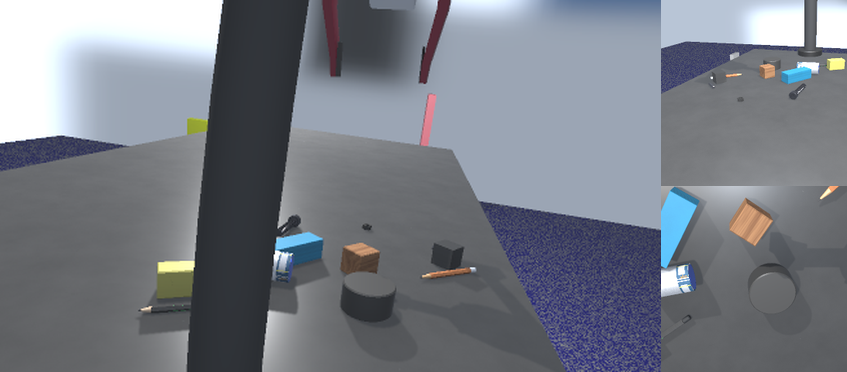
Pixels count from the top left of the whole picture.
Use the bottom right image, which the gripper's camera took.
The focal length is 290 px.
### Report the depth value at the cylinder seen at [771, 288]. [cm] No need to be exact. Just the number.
34

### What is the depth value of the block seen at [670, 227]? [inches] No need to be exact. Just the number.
12

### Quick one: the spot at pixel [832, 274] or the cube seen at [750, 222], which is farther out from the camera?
spot at pixel [832, 274]

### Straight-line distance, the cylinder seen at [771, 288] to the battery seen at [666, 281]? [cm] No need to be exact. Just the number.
12

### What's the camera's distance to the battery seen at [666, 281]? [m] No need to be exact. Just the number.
0.32

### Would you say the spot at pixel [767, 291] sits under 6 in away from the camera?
No

